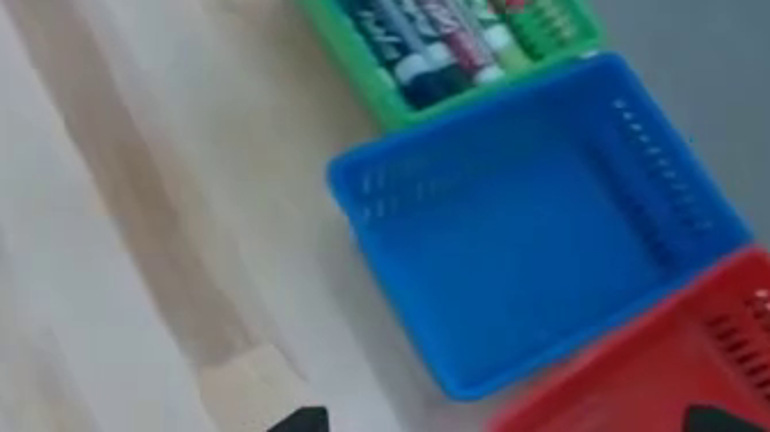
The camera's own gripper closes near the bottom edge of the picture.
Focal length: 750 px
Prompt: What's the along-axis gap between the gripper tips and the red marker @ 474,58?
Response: 30.4 centimetres

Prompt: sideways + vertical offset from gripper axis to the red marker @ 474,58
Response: 0.9 centimetres to the right, 3.9 centimetres up

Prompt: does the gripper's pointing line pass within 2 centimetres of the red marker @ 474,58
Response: no

